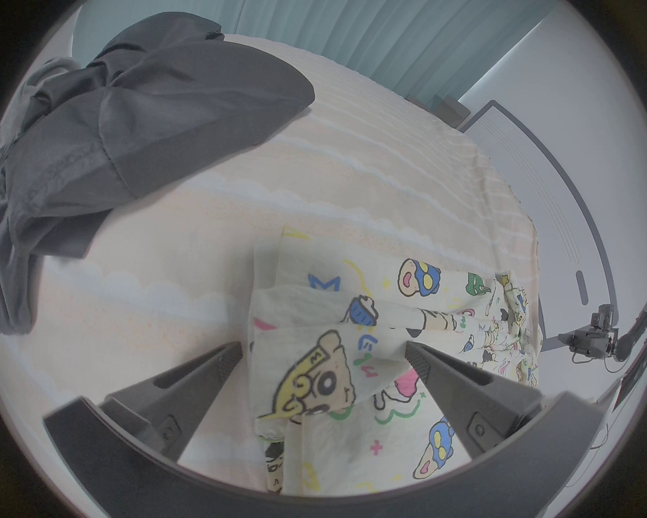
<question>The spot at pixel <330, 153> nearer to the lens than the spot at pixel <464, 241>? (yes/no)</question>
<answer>yes</answer>
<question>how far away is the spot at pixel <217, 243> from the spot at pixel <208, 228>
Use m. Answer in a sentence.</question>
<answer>The vector from the spot at pixel <208, 228> to the spot at pixel <217, 243> has a length of 0.011 m.</answer>
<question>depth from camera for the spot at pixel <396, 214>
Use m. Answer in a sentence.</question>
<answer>Relative to the camera, the spot at pixel <396, 214> sits at a depth of 0.163 m.</answer>
